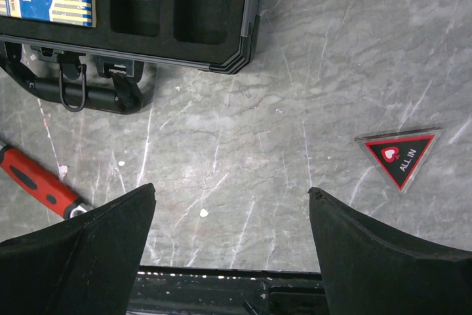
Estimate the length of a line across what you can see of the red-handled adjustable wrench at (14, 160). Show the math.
Actual size ≈ 3.0 cm
Edge pixels: (5, 171), (22, 153)
Size in pixels = √((22 − 5)² + (171 − 153)²) = 25 px
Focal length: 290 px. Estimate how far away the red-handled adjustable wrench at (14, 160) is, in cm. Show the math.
Depth = focal length × actual size / size in pixels = 290 × 3.0 / 25 = 34.8 cm
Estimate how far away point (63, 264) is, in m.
0.076
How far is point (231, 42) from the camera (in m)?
0.206
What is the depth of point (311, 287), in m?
0.314
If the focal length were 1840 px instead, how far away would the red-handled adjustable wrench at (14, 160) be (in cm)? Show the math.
Depth = focal length × actual size / size in pixels = 1840 × 3.0 / 25 = 220.8 cm
